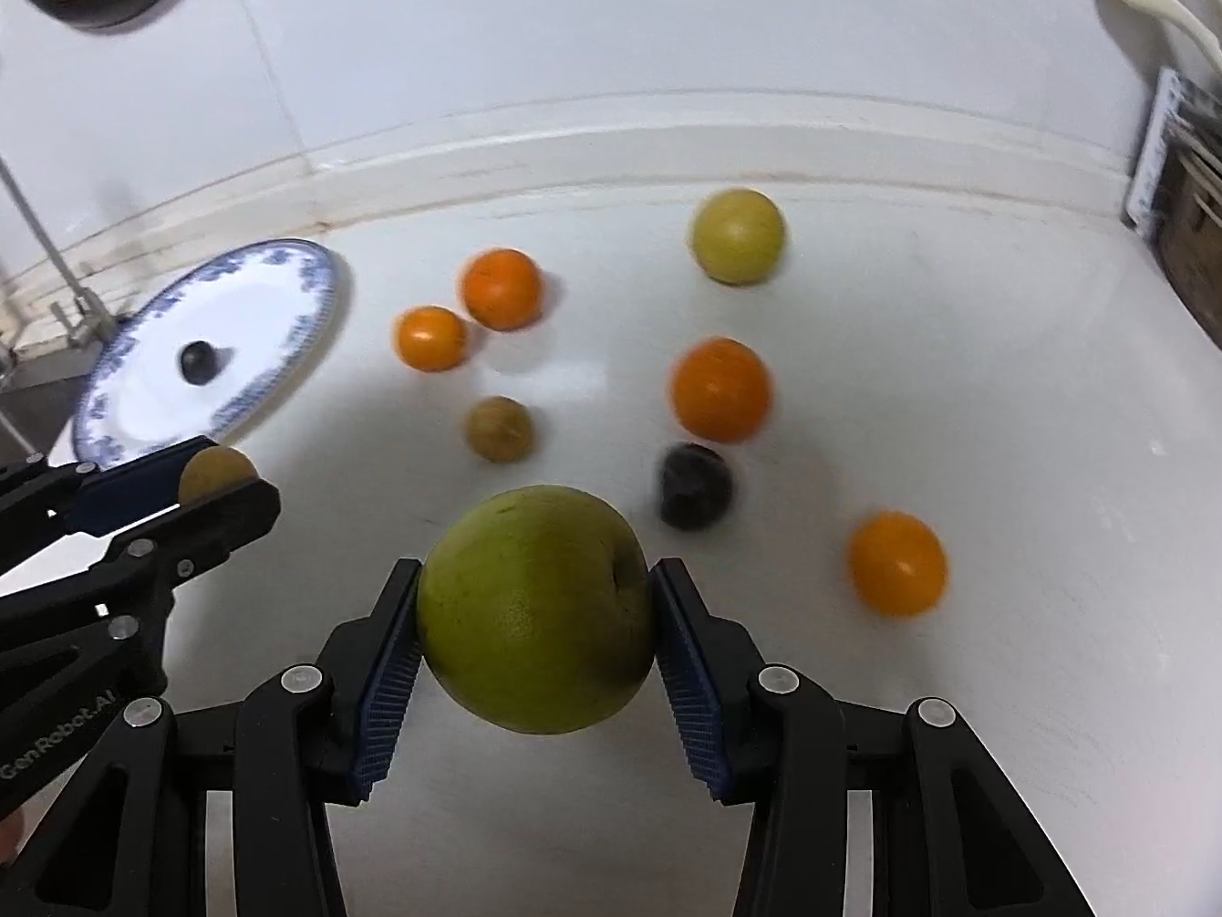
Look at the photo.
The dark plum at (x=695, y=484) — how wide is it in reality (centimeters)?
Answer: ~2.7 cm
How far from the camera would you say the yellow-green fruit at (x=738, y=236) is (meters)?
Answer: ~0.246 m
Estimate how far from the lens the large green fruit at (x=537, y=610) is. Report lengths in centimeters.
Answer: ~8.8 cm
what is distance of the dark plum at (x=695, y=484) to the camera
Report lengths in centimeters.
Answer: ~17.9 cm
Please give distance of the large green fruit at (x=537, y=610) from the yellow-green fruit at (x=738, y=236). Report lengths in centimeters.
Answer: ~21.8 cm
